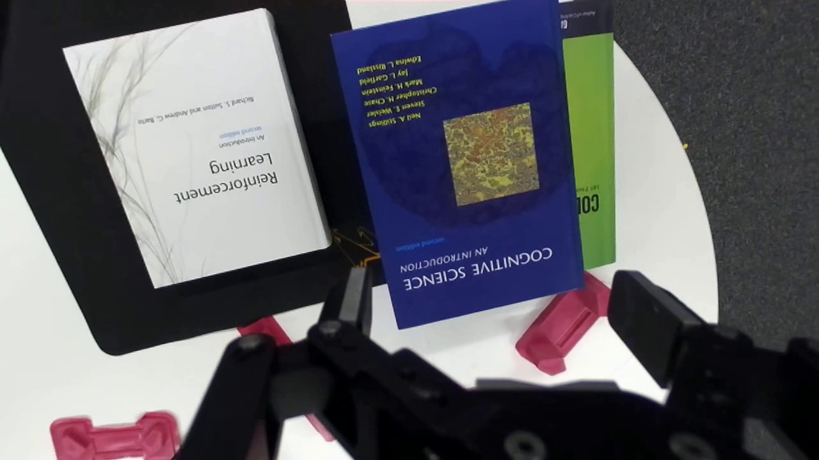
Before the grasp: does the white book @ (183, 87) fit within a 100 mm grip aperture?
no

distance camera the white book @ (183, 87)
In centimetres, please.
It's 41.2 cm away.

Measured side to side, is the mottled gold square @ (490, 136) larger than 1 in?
yes

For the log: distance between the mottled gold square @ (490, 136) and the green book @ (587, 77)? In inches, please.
Roughly 4.7 in.

